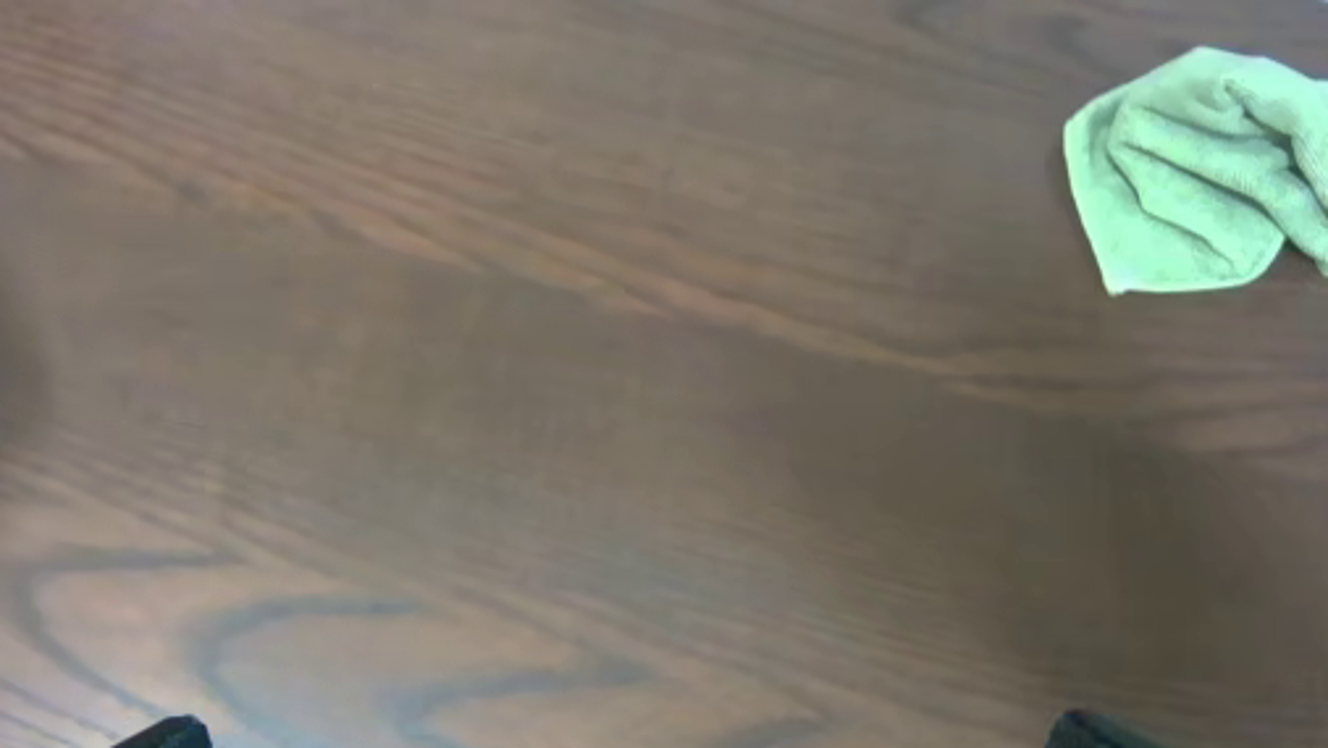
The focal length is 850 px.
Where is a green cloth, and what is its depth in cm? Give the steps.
Position in the image: (1234, 156)
Edge pixels: (1234, 56), (1253, 275)
Apparent size = sqrt((1253 - 1234)**2 + (275 - 56)**2) = 220 px
Actual size ~ 11.2 cm
Distance = focal length * actual size / apparent size = 850 * 11.2 / 220 = 43.3 cm
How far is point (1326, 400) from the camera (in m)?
0.438
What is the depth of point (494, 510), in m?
0.406
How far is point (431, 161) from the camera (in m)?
0.479
